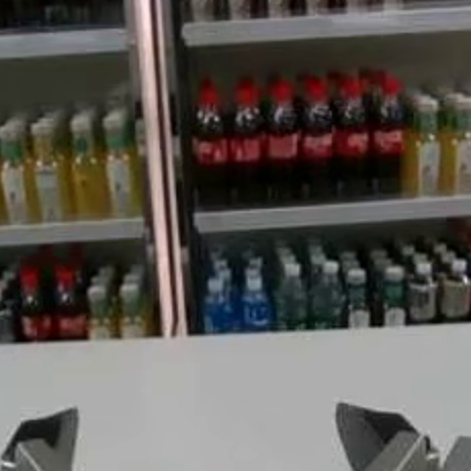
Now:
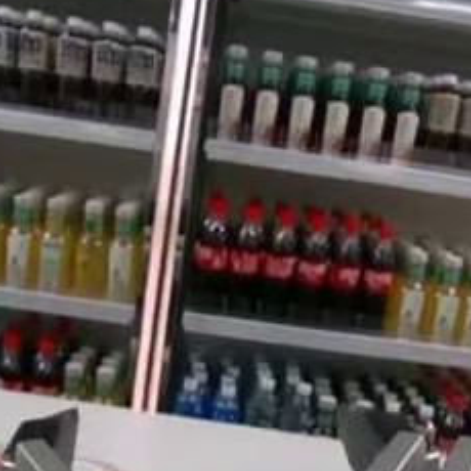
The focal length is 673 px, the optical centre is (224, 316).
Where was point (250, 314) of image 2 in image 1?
[263, 202]
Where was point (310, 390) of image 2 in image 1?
[336, 267]
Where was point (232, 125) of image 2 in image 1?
[206, 3]
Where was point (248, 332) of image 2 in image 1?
[264, 221]
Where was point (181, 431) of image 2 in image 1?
[209, 350]
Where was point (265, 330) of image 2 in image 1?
[280, 216]
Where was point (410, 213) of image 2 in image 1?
[412, 60]
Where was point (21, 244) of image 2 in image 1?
[15, 178]
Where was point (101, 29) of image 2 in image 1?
out of view
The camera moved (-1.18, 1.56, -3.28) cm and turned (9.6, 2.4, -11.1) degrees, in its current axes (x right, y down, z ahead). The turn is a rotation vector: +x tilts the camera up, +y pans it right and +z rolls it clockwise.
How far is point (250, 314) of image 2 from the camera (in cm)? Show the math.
In image 1: (263, 202)
Lens distortion: small
With the camera's turn undone = (263, 202) rotated by (-9.6, -2.4, 11.1) degrees = (245, 322)
Shift in y = 322 - 314 = 8 px, too small to triangulate
Depth ≈ 139.9 cm
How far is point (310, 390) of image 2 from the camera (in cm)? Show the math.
In image 1: (336, 267)
Lens distortion: small
With the camera's turn undone = (336, 267) rotated by (-9.6, -2.4, 11.1) degrees = (304, 399)
Shift in y = 399 - 390 = 9 px, too small to triangulate
Depth ≈ 141.9 cm
